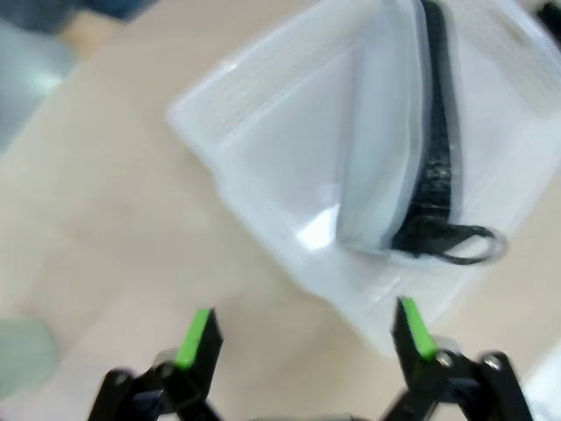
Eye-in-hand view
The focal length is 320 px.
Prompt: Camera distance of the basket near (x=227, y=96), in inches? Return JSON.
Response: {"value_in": 10.8}

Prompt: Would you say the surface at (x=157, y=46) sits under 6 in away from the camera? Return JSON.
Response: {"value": false}

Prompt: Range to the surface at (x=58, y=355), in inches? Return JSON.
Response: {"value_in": 9.8}

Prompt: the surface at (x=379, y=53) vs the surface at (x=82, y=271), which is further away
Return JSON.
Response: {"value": "surface at (x=82, y=271)"}

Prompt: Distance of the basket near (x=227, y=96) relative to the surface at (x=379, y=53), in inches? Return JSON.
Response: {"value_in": 5.6}

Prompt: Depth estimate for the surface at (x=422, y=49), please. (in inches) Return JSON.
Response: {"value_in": 7.7}

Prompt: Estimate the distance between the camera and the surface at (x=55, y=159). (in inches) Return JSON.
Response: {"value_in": 10.7}

